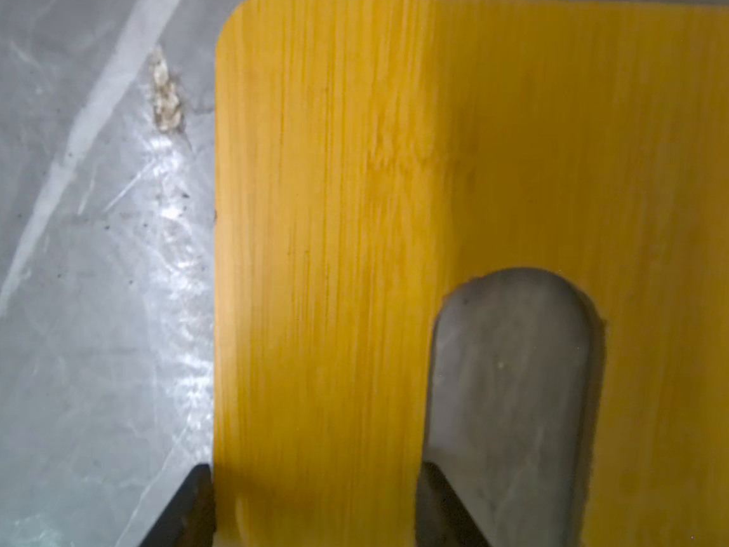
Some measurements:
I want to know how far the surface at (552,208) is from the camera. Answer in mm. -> 87 millimeters.
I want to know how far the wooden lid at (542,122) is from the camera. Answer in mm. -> 84 millimeters.
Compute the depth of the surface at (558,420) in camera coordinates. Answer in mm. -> 98 millimeters.
